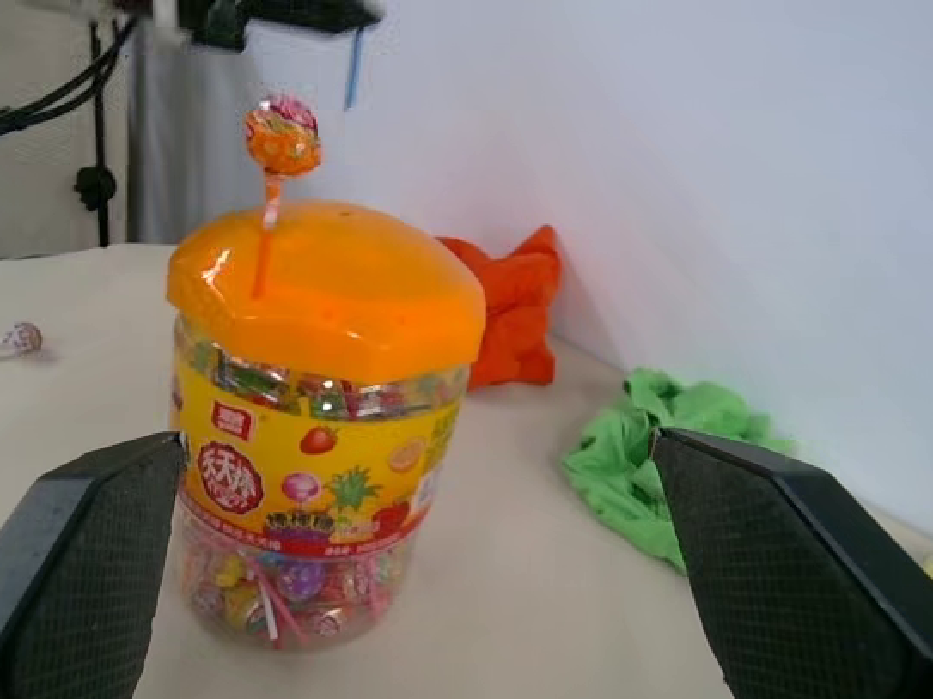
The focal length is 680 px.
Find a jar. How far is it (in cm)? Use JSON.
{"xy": [318, 387], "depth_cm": 27.9}
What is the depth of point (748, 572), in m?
0.076
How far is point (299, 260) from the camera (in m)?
0.274
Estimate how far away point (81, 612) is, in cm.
6.7
